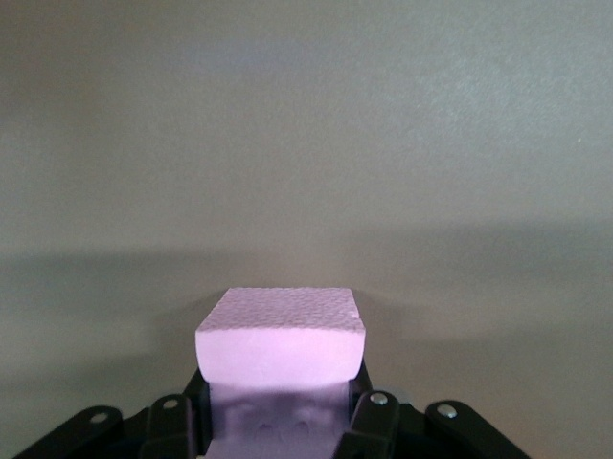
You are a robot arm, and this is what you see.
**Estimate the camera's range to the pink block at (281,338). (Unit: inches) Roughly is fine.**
The camera is 5in from the pink block at (281,338).

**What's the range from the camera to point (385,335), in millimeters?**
Around 190mm.

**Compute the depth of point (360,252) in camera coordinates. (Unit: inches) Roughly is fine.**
About 7in.

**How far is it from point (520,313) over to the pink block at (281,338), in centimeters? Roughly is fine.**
Just about 13cm.

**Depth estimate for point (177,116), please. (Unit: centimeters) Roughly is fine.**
I'd estimate 18cm.

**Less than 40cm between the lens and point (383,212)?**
yep

